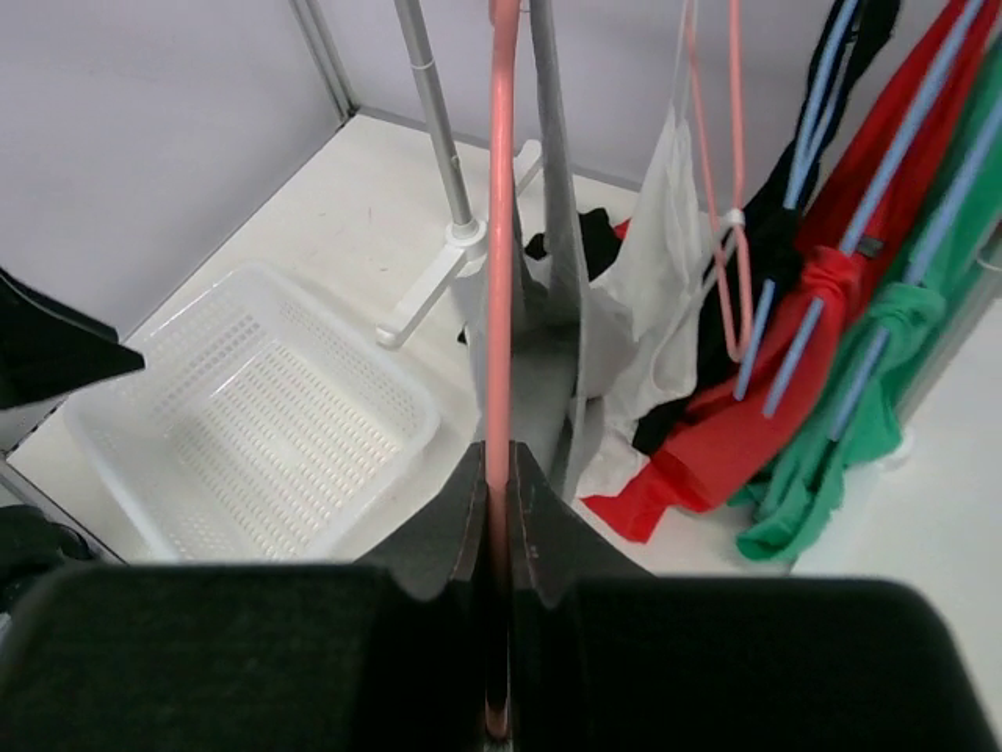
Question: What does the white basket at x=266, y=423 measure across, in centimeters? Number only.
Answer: 26.2

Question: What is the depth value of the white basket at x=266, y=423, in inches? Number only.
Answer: 27.4

